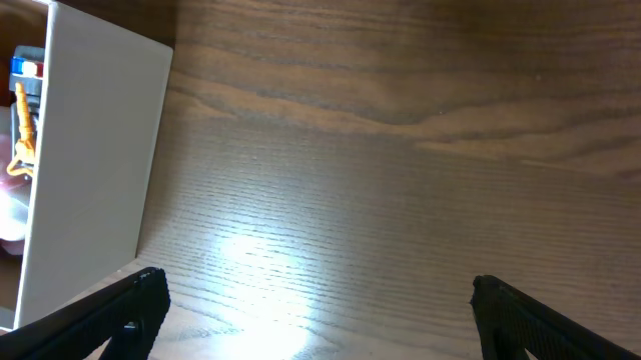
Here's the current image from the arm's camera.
In the gripper's frame, what is the left/right and up/down move toward the orange toy at (25,145) (millimetres)? Use a full sentence. -> The sideways and vertical offset from the gripper's axis to the orange toy at (25,145) is 182 mm left and 7 mm up.
Does the TCP fall short of the orange toy at (25,145) after 200 mm along its heading? (Y/N) -> N
